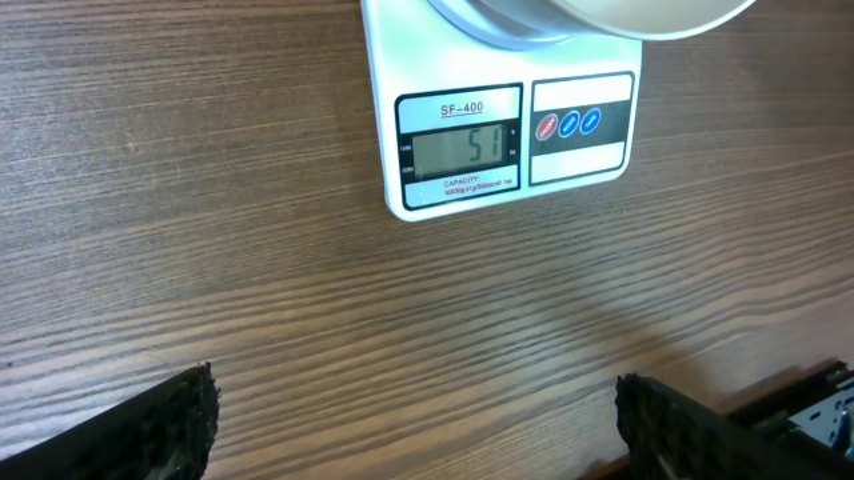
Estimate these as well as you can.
If the gripper moves 40 cm in the direction it points, is it still short of the scale @ (505, 99), or not?
Answer: no
Which direction and how far sideways to align the fingertips with the scale @ (505, 99)? Tell me briefly.
Answer: Around 3.9 cm right.
Vertically, in the gripper's view, how far is the scale @ (505, 99) from the jaws' center line? Tell me briefly.
Answer: Approximately 4.1 cm up.
